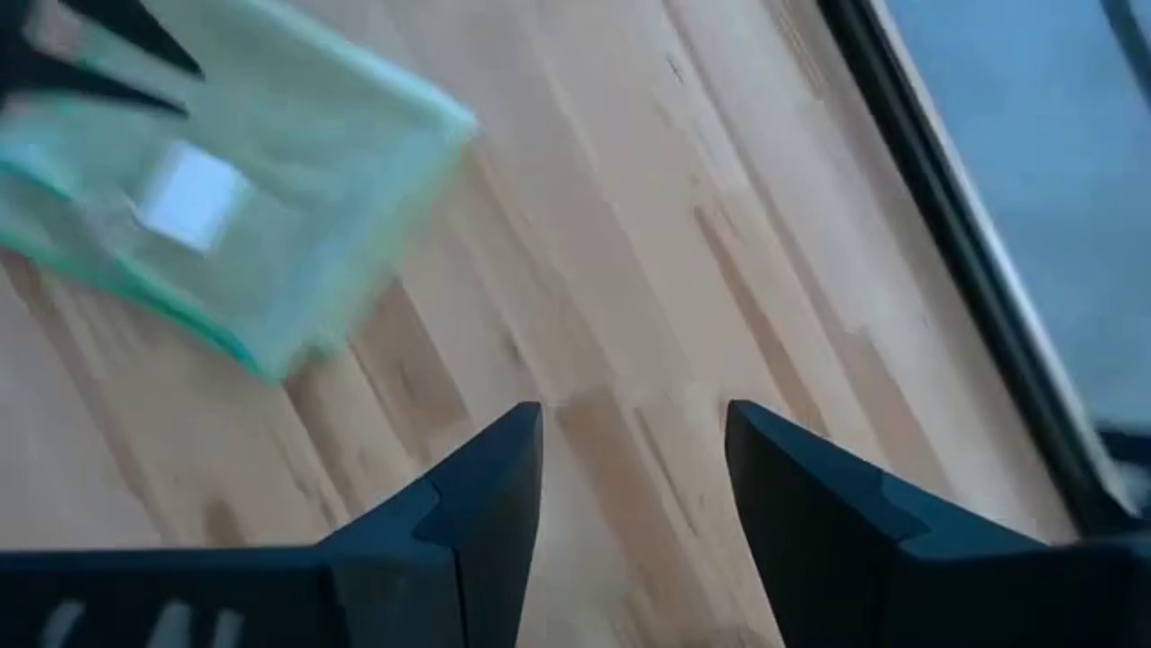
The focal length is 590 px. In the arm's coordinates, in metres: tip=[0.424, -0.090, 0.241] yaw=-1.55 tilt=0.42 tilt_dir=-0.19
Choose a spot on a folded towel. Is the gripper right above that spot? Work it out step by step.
Folded towel: at (324, 198)
Spot straight below the gripper: (559, 378)
Error right in the image ~ -0.139 m
Error up in the image ~ 0.104 m
Image right, in the arm's axes = (cos(yaw), sin(yaw)) = (cos(-1.55), sin(-1.55)) = (0.021, -1.000)
Image up, in the arm's axes = (-sin(yaw), cos(yaw)) = (1.000, 0.021)
Move = error right * image right + error up * image up = -0.139 * (0.021, -1.000) + 0.104 * (1.000, 0.021) = (0.101, 0.141) m
Goal = tip + move = (0.424, -0.090) + (0.101, 0.141) = (0.525, 0.051) m
Distance to move = sqrt(0.101**2 + 0.141**2) = 0.173 m
Lined up (within 0.02 m)? 0.173 >= 0.02, so no
